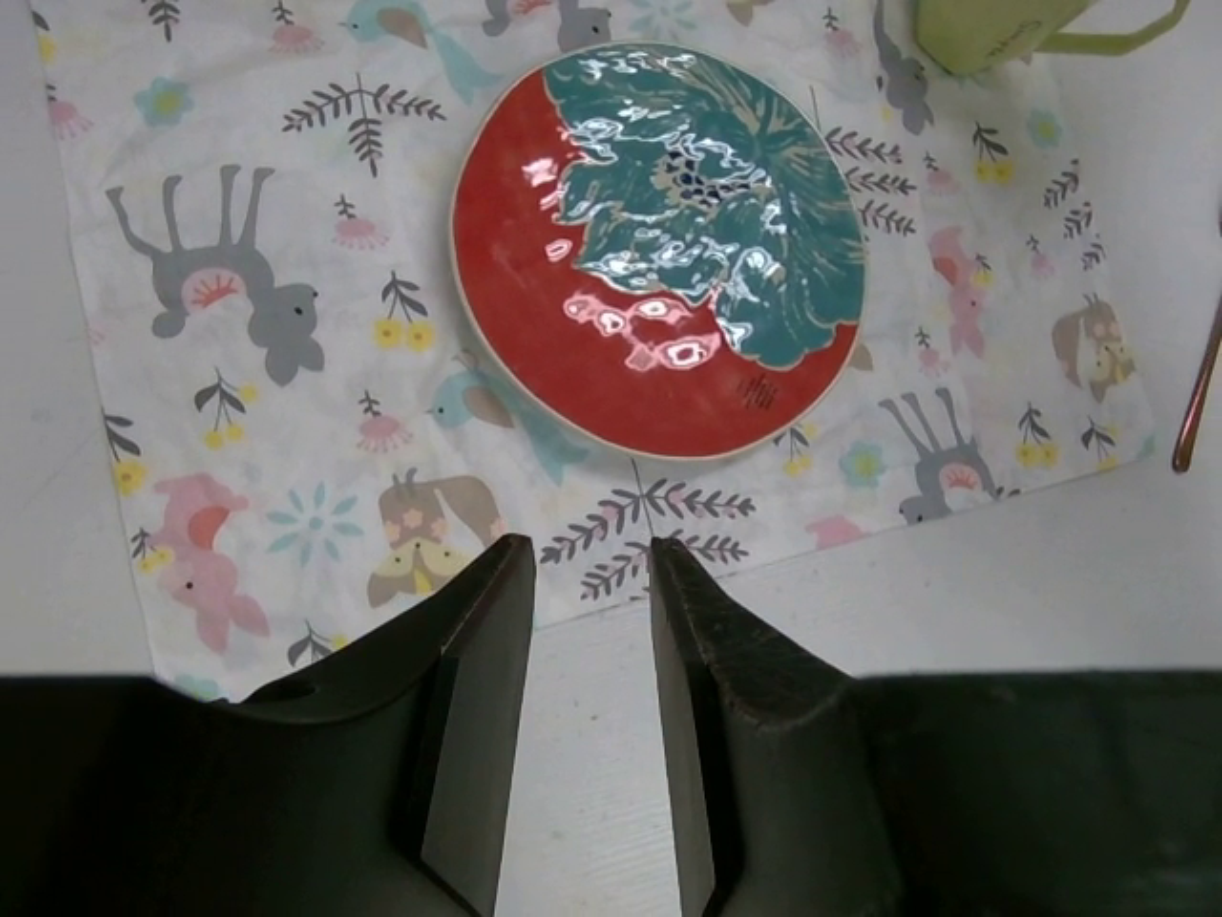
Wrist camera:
Tell me if the round plate would slide into a 20 inches opening without touching the sides.

Yes.

Who's closer to the camera, the round plate or the copper spoon?

That's the round plate.

